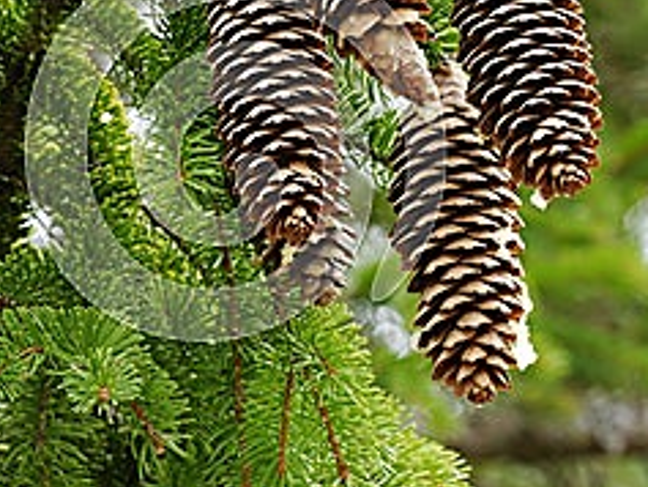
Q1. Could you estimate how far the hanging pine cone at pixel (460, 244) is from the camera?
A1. Along the camera's viewing axis, the hanging pine cone at pixel (460, 244) is 85.0 centimeters out.

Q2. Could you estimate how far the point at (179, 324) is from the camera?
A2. Along the camera's viewing axis, the point at (179, 324) is 87.7 centimeters out.

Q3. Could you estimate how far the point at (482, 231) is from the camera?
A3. Along the camera's viewing axis, the point at (482, 231) is 85.2 centimeters out.

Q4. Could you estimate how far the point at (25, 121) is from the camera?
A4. Along the camera's viewing axis, the point at (25, 121) is 91.0 centimeters out.

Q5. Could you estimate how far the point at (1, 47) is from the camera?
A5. Along the camera's viewing axis, the point at (1, 47) is 91.3 centimeters out.

